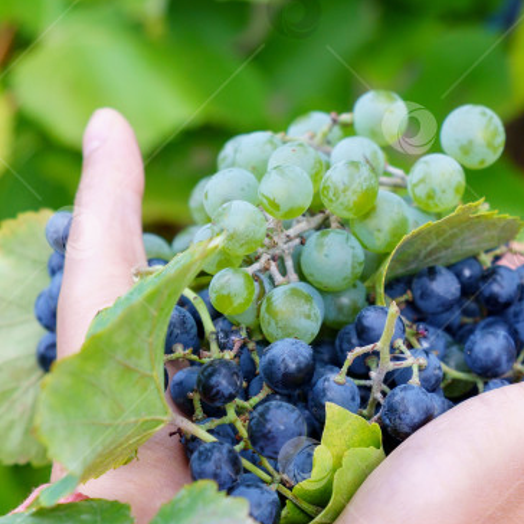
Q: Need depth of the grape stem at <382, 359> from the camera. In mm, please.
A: Somewhere near 366mm.
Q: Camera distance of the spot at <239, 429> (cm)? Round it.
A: Approximately 36cm.
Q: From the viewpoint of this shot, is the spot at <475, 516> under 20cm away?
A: no
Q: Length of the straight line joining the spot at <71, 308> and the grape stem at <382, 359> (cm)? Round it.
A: roughly 10cm
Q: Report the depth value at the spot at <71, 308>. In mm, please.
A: Roughly 393mm.
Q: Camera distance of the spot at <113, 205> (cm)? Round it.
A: Roughly 42cm.
